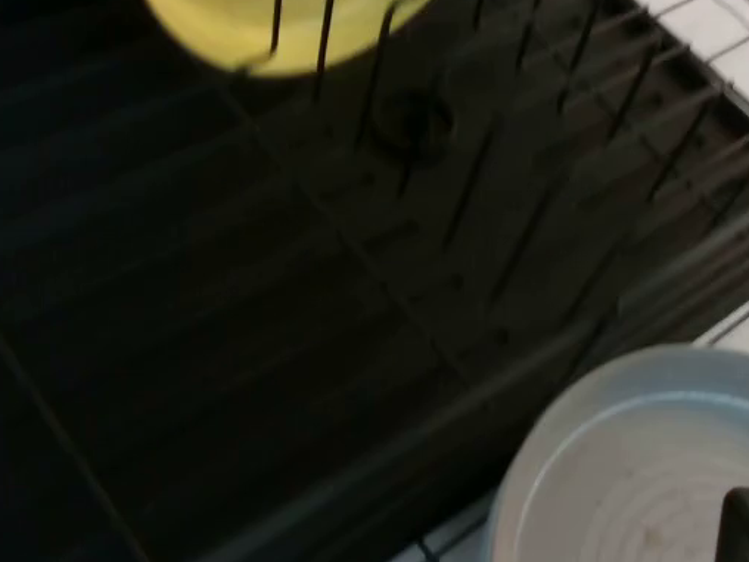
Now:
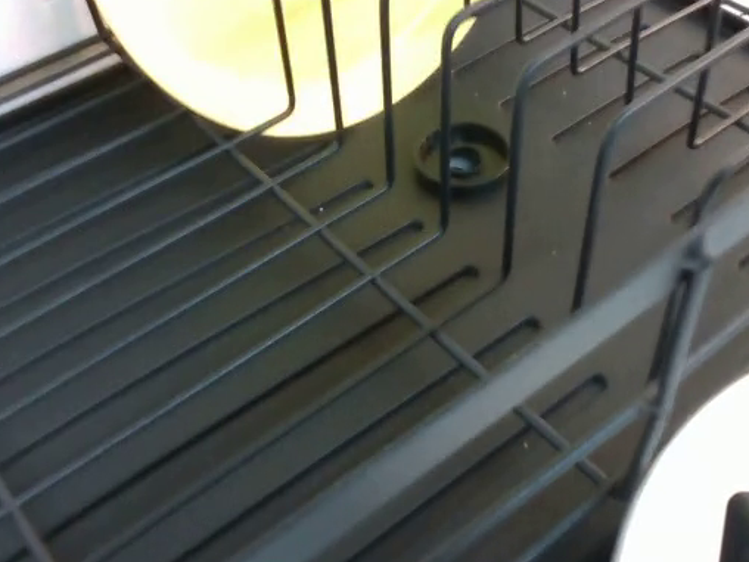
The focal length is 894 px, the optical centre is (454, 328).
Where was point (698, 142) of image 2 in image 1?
[608, 141]
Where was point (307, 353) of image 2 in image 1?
[270, 279]
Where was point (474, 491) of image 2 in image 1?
[398, 414]
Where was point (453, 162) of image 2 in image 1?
[405, 122]
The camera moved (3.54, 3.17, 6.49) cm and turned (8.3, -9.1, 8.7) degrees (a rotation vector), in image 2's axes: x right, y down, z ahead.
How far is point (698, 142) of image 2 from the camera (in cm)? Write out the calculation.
In image 1: (608, 141)
Lens distortion: small
With the camera's turn undone = (608, 141) rotated by (-8.3, 9.1, -8.7) degrees = (733, 236)
Disparity in y = 236 - 142 = 94 px
Pixels from centre = 236 - 328 = -92 px
Depth = (focal length × move down - pixels from centre × move ahead) / disparity = (894 × 3.17 - (-92) × 6.49) / 94 = (2833.98 - (-597.08)) / 94 = 3431.06 / 94 = 36.5 cm
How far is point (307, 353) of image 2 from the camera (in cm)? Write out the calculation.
In image 1: (270, 279)
Lens distortion: small
With the camera's turn undone = (270, 279) rotated by (-8.3, 9.1, -8.7) degrees = (418, 426)
Disparity in x = 418 - 307 = 111 px
Pixels from centre = 418 - 454 = -36 px
Depth = (focal length × move right - pixels from centre × move ahead) / disparity = (894 × 3.54 - (-36) × 6.49) / 111 = (3164.76 - (-233.64)) / 111 = 3398.4 / 111 = 30.6 cm
